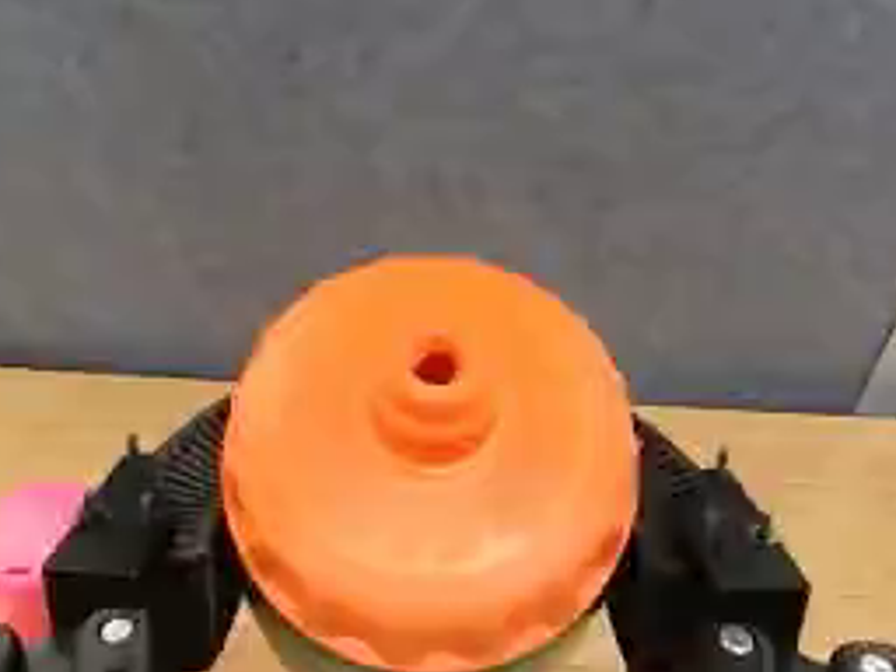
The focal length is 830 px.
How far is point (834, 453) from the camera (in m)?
0.64
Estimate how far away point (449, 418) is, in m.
0.12
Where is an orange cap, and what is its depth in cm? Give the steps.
Location: (428, 456)
Edges: (225, 465), (635, 465)
Apparent size = 635 − 225 = 410 px
Actual size ≈ 6.6 cm
Depth = focal length × actual size ÷ apparent size = 830 × 6.6 ÷ 410 = 13.4 cm
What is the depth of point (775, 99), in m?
0.53
